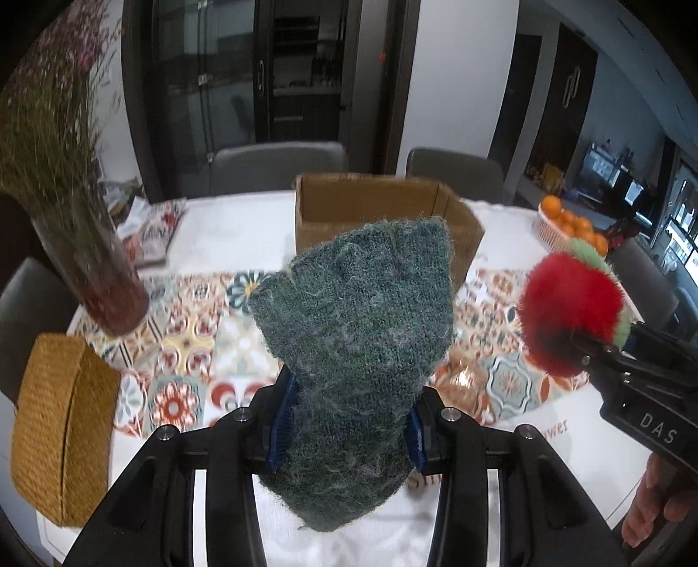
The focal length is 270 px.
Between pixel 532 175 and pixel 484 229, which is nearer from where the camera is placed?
pixel 484 229

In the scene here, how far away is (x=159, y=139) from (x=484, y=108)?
76.06 inches

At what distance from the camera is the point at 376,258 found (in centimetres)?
8.9

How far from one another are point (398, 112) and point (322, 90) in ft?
6.453

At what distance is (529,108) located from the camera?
1759 millimetres

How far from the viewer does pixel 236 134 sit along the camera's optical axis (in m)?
1.244

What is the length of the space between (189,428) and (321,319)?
285 mm

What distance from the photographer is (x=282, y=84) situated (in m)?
2.522

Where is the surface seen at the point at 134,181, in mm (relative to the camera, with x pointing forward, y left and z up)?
(1154, 1306, 710)

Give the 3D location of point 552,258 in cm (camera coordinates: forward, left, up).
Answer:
(11.5, -11.4, 2.1)

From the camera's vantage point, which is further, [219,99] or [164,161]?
[164,161]

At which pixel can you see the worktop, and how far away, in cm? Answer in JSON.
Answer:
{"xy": [235, 230], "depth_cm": 51.0}

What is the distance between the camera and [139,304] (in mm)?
344

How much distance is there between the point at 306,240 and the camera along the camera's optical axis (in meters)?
0.279

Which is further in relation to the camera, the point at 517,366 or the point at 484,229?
the point at 517,366

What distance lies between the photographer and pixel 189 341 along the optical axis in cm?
33.4

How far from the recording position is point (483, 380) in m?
0.327

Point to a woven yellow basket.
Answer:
(60, 428)

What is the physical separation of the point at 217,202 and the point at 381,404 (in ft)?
2.198

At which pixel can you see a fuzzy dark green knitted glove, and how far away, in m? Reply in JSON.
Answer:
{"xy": [358, 331], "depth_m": 0.084}
